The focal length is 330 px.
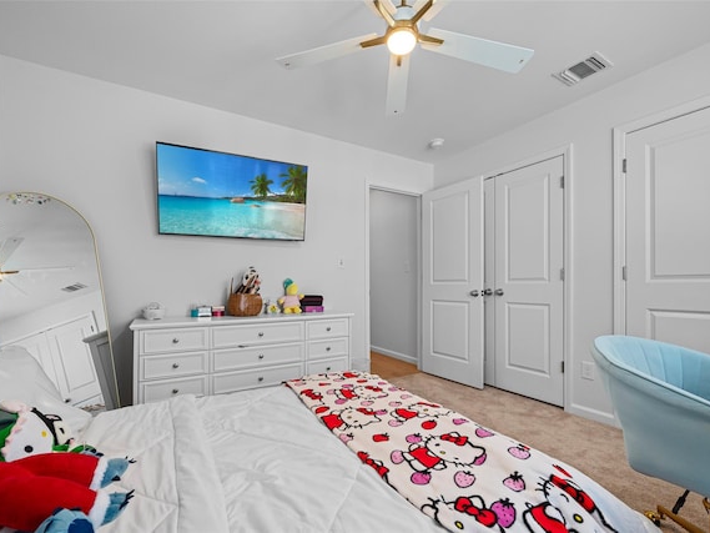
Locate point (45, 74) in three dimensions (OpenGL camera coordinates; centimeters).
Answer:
(-213, 132, -223)

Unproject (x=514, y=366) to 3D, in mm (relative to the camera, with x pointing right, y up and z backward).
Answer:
(1506, -945, -3221)

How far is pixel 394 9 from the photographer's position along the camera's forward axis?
1.48m

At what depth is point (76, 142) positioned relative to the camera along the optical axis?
7.60ft

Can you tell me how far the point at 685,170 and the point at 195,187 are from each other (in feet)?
11.3

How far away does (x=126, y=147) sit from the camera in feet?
8.13

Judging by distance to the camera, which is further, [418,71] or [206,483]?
[418,71]

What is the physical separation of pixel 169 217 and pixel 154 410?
171cm

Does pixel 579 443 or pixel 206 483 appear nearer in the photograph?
pixel 206 483

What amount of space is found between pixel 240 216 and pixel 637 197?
3.03 metres

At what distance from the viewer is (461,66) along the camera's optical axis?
2.28 meters

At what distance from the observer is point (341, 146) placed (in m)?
3.49

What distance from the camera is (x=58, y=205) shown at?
214 cm

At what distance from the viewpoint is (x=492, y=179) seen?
3447 millimetres

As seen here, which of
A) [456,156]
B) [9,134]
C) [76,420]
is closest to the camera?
[76,420]

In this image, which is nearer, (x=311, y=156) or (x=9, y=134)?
(x=9, y=134)

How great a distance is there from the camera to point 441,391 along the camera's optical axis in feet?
10.7

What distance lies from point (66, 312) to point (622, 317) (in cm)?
380

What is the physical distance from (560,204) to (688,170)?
0.78m

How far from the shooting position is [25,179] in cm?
218

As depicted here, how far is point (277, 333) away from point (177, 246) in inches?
42.5

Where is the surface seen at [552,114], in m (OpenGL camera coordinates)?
(1.70, 1.32, -2.95)

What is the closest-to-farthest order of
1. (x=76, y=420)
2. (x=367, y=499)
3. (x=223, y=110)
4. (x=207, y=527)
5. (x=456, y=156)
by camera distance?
(x=207, y=527)
(x=367, y=499)
(x=76, y=420)
(x=223, y=110)
(x=456, y=156)
